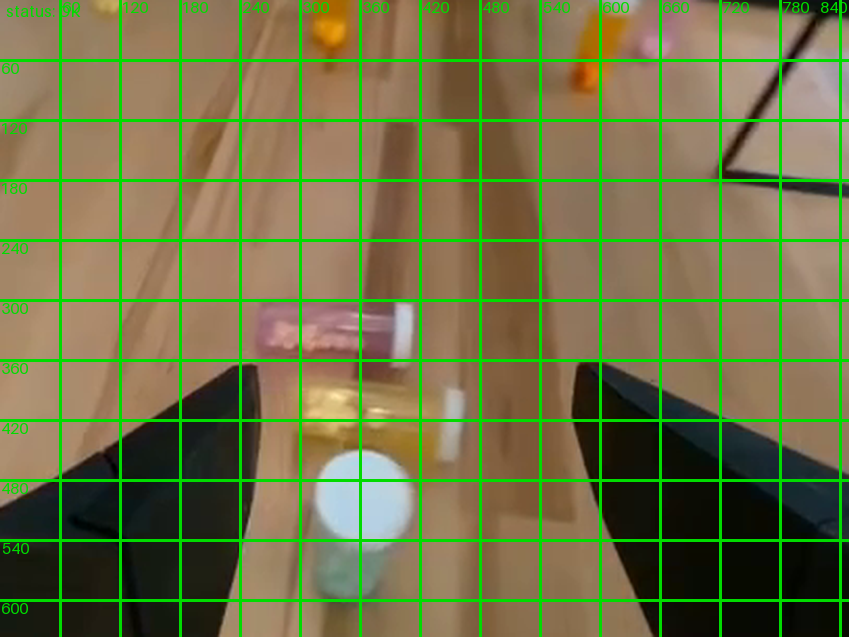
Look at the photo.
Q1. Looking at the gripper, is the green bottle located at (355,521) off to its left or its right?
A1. Left.

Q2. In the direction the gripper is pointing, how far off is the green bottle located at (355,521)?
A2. ~0.046 meters.

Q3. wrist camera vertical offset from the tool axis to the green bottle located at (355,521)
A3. Down: 0.066 meters.

